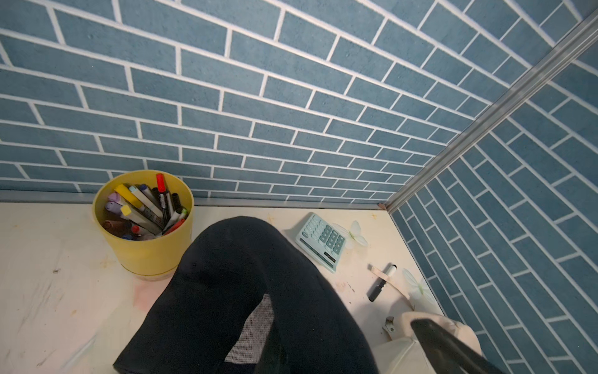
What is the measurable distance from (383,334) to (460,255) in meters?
0.332

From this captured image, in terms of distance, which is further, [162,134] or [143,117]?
[162,134]

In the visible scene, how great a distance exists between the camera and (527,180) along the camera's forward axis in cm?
49.3

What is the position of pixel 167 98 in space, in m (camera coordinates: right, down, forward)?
(-0.200, -0.153, 0.335)

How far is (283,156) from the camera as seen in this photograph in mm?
491

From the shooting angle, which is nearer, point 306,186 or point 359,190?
point 306,186

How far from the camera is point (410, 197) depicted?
744 millimetres

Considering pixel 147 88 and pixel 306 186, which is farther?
pixel 306 186

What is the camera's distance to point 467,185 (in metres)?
0.596

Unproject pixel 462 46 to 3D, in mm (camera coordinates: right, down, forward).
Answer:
(312, -265, 384)

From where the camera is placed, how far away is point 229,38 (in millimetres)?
292

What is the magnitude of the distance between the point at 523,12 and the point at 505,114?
23.3cm

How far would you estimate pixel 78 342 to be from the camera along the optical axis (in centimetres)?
30.0

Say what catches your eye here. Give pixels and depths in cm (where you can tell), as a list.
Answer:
- cap (245, 291)
- calculator (322, 241): 54.3 cm
- marker pen (382, 281): 57.2 cm

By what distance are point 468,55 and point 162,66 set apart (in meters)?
0.540

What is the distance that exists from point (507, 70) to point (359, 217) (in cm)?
46.2

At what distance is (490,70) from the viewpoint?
0.442m

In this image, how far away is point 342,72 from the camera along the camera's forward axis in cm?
36.8
